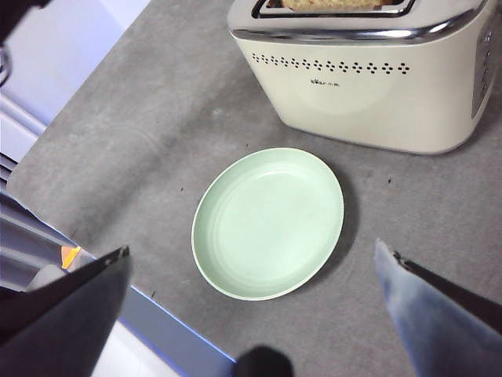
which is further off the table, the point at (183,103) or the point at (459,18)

the point at (459,18)

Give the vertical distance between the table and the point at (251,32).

~17.3 centimetres

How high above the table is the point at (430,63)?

~14.8 centimetres

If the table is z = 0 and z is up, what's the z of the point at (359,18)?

~18.0 centimetres

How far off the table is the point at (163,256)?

~0.0 centimetres

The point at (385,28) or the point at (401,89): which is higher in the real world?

the point at (385,28)

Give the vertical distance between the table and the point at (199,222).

~2.4 centimetres

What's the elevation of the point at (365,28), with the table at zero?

~18.0 centimetres

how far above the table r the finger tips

~26.0 centimetres

